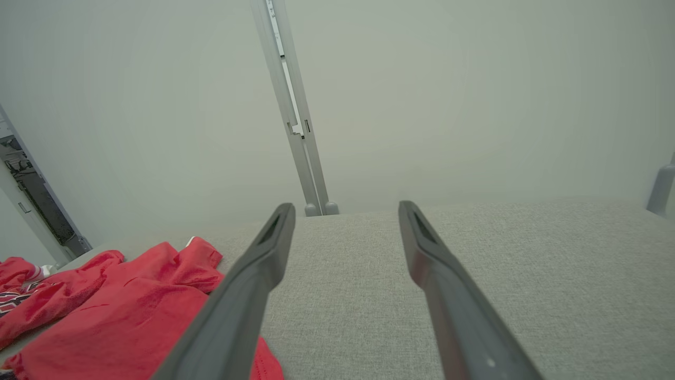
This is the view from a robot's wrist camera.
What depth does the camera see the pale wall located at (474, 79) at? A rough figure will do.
63 centimetres

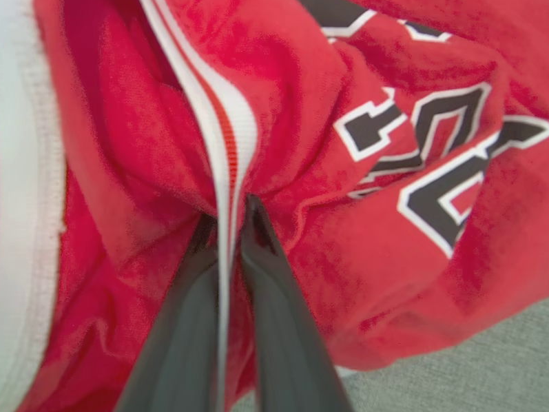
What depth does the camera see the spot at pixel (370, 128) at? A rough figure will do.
10 centimetres

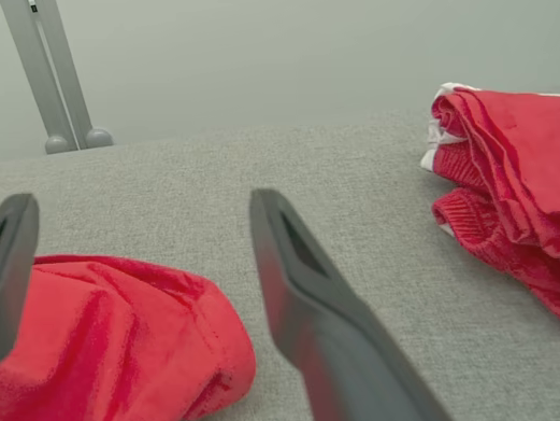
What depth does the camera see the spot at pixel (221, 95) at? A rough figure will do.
78 centimetres

